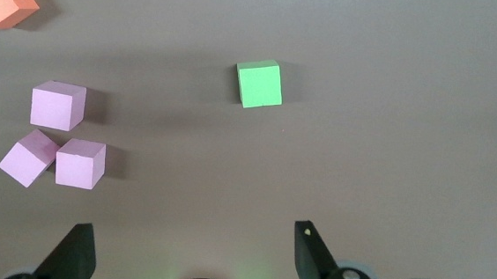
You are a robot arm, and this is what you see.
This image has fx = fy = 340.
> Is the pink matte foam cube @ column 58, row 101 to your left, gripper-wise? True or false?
true
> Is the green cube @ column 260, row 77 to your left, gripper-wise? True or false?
false
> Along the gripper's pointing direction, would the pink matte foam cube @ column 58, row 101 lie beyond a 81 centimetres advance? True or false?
false
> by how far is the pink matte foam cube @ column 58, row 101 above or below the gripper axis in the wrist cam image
1.9 centimetres up
